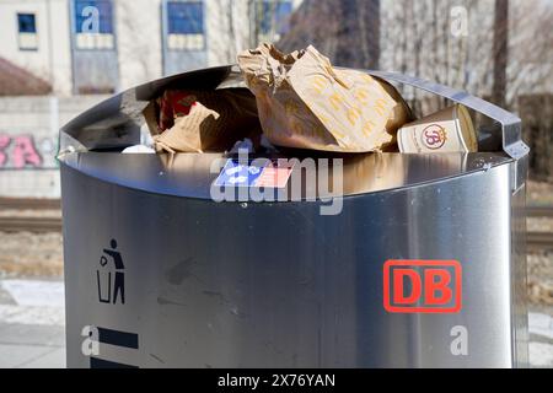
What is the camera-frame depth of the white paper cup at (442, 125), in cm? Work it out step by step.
Edge pixels: (396, 134), (476, 133)
Actual span across the line of sight ≈ 26.2 cm
Apparent span = √((476 − 396)² + (134 − 133)²) = 80 px
Focal length ≈ 630 px
Distance from the camera = focal length × actual span / apparent span = 630 × 26.2 / 80 = 206.3 cm
